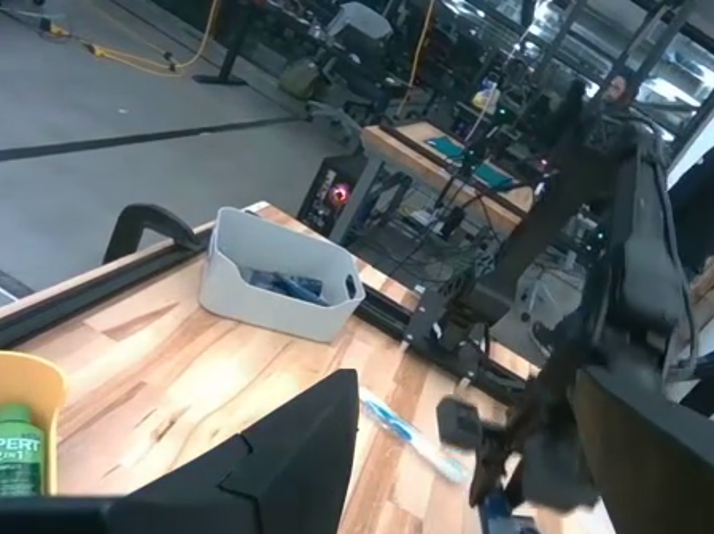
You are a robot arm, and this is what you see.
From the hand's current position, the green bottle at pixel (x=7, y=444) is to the left.
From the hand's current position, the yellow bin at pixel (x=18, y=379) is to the left.
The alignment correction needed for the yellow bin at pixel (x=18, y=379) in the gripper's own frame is 0.291 m left and 0.121 m down.
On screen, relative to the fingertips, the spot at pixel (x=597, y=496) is lower.
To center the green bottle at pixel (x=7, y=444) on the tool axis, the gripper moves 0.282 m left and 0.151 m down.
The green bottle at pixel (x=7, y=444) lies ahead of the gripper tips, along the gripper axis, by 0.179 m.
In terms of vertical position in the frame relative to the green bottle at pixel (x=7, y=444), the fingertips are further up.
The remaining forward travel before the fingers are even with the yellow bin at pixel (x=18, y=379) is 0.211 m.
